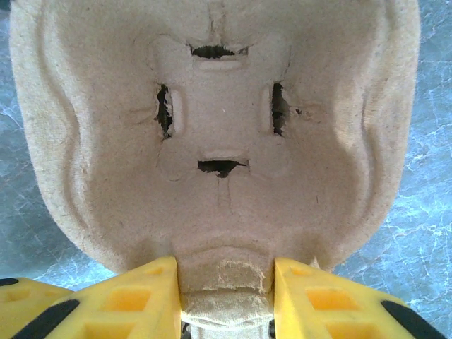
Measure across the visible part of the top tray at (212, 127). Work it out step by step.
True size ~ 10.6 cm
Opposite edges: (32, 164), (402, 164)
Apparent size = 402 - 32 = 370 px
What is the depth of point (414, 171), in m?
0.169
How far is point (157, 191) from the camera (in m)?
0.103
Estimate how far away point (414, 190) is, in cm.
17.2
